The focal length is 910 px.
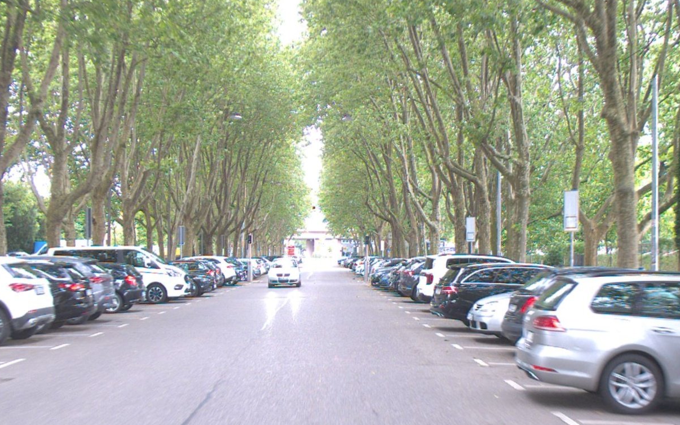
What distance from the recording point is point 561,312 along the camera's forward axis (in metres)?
9.54

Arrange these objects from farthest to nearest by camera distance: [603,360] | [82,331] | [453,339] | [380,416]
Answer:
[82,331]
[453,339]
[603,360]
[380,416]

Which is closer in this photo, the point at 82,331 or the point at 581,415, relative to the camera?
the point at 581,415

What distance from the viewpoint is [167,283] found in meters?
31.6

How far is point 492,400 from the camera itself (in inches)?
389

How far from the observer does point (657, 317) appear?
371 inches

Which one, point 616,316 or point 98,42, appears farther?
point 98,42

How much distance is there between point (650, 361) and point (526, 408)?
4.50 ft

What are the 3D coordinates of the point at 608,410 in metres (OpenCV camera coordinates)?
(2.82, 1.97, 9.45)

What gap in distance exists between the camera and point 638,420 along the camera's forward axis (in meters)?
8.83

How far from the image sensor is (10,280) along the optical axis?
16576 millimetres

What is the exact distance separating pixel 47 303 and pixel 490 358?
8.57m

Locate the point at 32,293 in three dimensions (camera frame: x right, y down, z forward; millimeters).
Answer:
(-5629, 1423, 16741)

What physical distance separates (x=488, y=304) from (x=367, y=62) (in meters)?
34.4

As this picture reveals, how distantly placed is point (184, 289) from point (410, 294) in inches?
312

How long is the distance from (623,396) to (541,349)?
0.96m

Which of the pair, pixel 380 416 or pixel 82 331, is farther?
pixel 82 331

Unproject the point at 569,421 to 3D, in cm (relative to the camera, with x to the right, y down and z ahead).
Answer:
(225, 196, 885)

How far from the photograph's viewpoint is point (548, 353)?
31.2 feet

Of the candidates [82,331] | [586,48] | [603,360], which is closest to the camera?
[603,360]

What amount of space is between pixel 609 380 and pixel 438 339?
8.17 meters

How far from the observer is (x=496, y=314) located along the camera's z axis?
17011 millimetres

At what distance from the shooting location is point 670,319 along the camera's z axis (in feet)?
30.8
